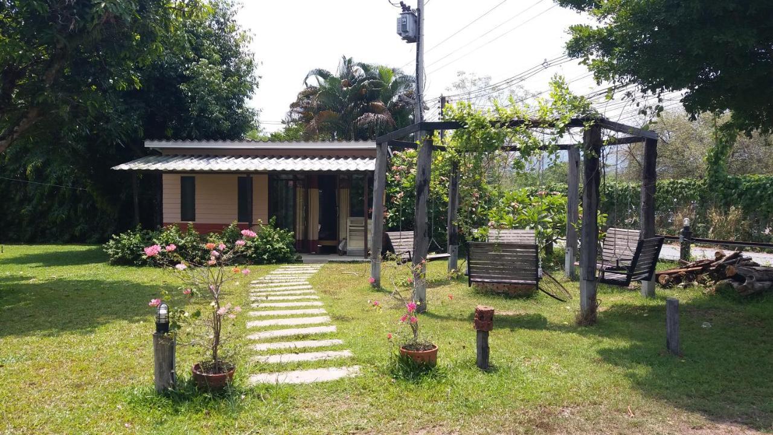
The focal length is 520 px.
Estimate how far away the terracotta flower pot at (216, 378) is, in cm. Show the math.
Endpoints: (191, 375), (232, 379)
Physical span ≈ 31.8 cm
Span in the image = √((232 - 191)² + (379 - 375)²) = 41 px
Distance from the camera = focal length · physical span / span in the image = 520 · 31.8 / 41 = 403.3 cm
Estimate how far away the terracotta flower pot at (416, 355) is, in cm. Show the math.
Endpoints: (400, 355), (437, 355)
Physical span ≈ 32.3 cm
Span in the image = 437 - 400 = 37 px
Distance from the camera = focal length · physical span / span in the image = 520 · 32.3 / 37 = 453.9 cm
